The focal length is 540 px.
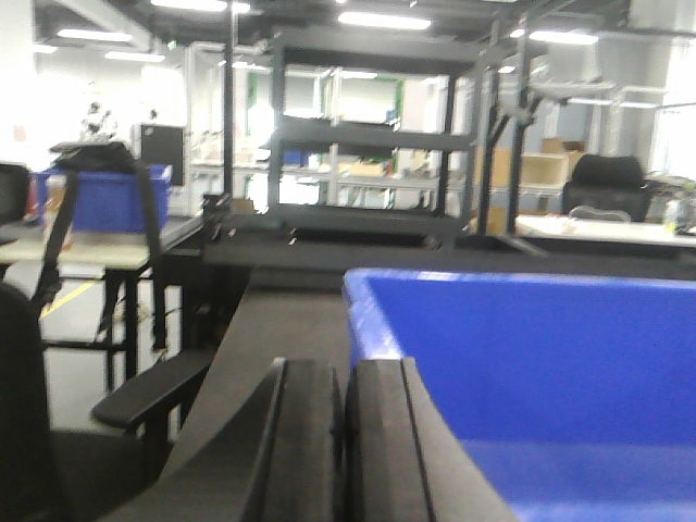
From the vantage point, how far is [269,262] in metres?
1.091

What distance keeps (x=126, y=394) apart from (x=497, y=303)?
0.740 metres

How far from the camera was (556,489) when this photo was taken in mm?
462

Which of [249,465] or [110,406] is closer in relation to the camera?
[249,465]

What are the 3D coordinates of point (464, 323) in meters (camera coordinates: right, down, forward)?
(0.123, 0.080, 0.504)

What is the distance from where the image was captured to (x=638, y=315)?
514 mm

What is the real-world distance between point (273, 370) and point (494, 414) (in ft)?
1.535

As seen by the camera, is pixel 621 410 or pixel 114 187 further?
pixel 114 187

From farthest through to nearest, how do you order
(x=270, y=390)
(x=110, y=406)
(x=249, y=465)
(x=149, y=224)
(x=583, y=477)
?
(x=149, y=224) > (x=110, y=406) > (x=583, y=477) > (x=270, y=390) > (x=249, y=465)

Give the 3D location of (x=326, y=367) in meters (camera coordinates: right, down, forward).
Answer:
(-0.001, 0.025, 0.102)

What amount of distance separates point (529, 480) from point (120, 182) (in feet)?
4.661

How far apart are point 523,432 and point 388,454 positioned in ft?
1.645

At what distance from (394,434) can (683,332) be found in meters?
0.552

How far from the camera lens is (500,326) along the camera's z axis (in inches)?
19.89

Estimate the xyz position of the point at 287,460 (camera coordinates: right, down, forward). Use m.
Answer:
(-0.007, 0.032, 0.078)

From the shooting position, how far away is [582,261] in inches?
45.55

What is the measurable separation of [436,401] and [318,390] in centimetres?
45.4

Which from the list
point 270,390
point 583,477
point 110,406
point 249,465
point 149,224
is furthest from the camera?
point 149,224

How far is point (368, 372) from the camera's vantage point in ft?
0.324

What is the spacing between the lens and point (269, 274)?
3.570 feet

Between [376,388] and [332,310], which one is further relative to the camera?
[332,310]

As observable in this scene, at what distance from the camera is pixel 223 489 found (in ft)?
0.225

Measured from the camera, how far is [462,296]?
1.645 feet
